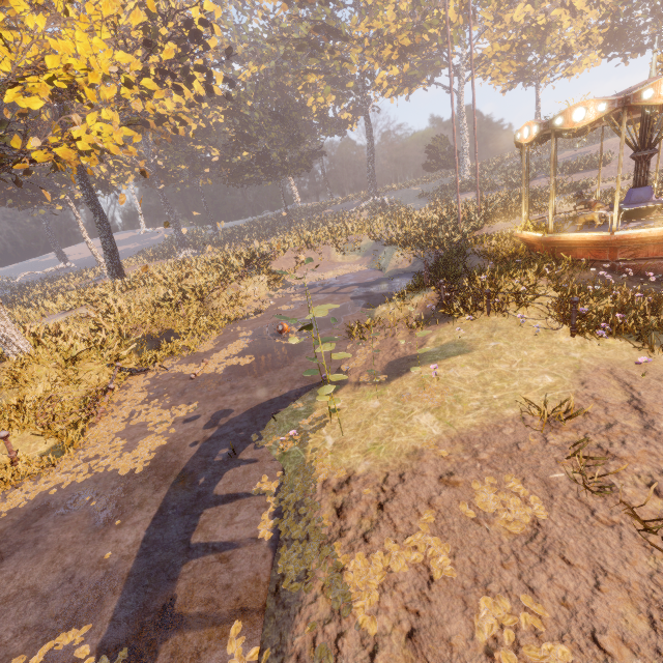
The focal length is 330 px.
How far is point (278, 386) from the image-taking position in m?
9.06

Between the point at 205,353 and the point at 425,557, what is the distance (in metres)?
11.0

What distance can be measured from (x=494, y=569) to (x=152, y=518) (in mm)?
5200

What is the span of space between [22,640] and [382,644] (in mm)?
4575

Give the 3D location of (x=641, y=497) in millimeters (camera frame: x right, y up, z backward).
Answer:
(3512, -1882, -3752)

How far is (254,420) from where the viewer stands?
25.5ft

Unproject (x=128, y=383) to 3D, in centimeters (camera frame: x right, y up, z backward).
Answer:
(-701, -181, -1147)

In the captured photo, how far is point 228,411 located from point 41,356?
23.8ft

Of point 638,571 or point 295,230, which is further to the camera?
point 295,230

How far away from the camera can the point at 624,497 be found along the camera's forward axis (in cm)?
379

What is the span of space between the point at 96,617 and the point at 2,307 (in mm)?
11787

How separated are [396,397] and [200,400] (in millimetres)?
5528

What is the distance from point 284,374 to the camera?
9711 mm

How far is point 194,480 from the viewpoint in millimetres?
6242

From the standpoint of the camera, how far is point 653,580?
3.03m

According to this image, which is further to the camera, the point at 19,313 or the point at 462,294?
the point at 19,313

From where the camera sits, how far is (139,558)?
489 cm

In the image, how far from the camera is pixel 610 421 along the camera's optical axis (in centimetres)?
490

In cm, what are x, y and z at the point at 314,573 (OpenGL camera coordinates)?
(-20, -280, -383)

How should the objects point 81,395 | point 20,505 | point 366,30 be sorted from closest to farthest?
point 20,505, point 81,395, point 366,30

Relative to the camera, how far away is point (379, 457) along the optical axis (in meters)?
5.27

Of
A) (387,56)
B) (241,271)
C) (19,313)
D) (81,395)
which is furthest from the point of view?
(387,56)

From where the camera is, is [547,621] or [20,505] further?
[20,505]
